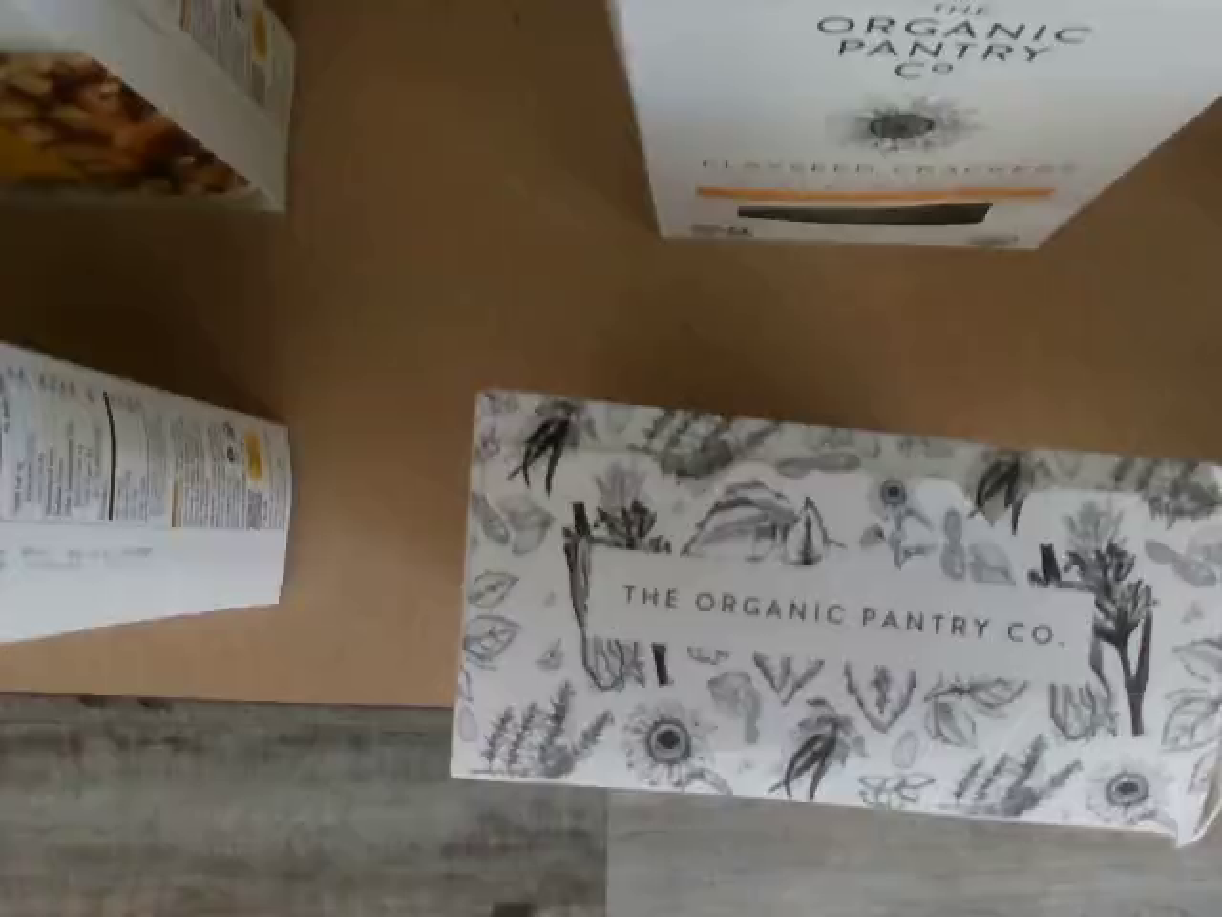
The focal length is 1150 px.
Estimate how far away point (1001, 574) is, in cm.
17.5
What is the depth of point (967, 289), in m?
0.37
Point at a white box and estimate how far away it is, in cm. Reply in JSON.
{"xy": [913, 123], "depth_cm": 25.6}
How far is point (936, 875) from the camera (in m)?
0.43
